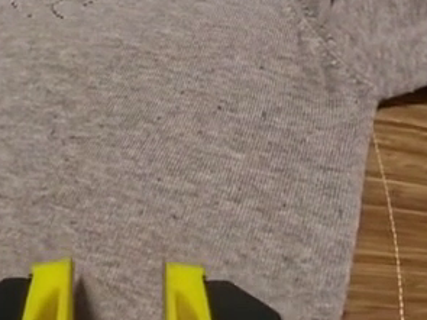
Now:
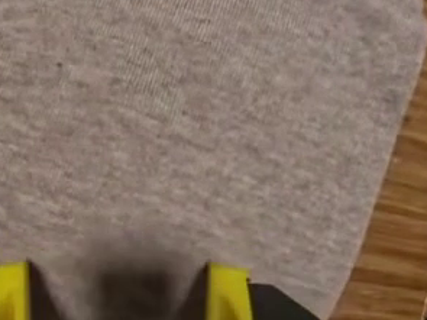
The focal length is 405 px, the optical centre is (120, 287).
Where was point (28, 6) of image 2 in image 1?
out of view
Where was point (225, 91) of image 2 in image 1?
out of view
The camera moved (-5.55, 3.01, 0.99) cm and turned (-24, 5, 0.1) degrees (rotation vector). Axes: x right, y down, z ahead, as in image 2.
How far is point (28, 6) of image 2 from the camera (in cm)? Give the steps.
Same point in image 1: out of view, so can't triangulate
Depth by eye ≈ 15.7 cm
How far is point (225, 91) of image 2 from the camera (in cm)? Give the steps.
Same point in image 1: out of view, so can't triangulate
Depth by eye ≈ 16.1 cm
